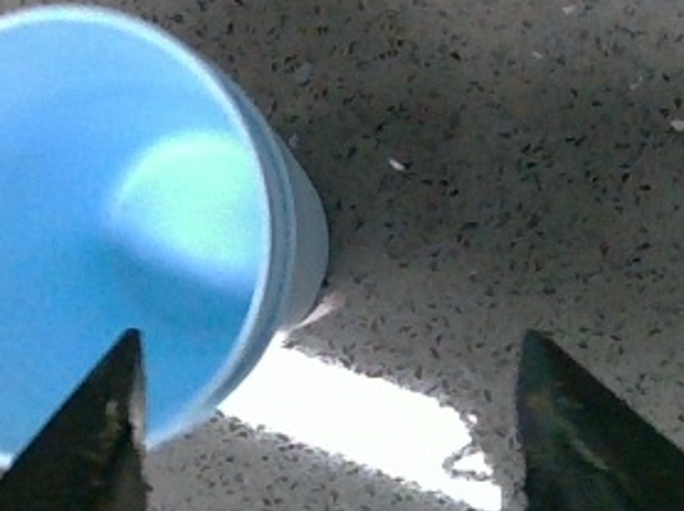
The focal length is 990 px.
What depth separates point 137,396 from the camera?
89 millimetres

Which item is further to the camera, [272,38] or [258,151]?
[272,38]

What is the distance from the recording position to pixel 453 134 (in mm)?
249

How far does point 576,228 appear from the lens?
0.807ft

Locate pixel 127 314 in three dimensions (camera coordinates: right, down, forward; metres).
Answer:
(-0.053, 0.014, 0.241)

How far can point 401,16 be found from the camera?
0.25 metres

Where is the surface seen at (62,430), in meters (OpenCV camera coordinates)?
(-0.023, 0.015, 0.082)

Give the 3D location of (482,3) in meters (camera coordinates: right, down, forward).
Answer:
(0.035, -0.063, 0.246)

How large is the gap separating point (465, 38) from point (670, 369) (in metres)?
0.09

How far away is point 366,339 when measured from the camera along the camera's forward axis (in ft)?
0.84

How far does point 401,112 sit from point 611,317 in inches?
2.77

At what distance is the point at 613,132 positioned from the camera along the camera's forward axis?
0.798ft

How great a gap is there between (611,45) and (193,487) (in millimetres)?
155

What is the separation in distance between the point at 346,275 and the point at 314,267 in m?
0.02

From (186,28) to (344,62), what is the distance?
4.5cm

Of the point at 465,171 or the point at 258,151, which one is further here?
the point at 465,171

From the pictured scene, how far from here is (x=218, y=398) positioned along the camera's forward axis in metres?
0.17

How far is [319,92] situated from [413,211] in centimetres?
3.9

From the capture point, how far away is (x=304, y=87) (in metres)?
0.26

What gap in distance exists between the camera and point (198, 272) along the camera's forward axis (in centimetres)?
25.1
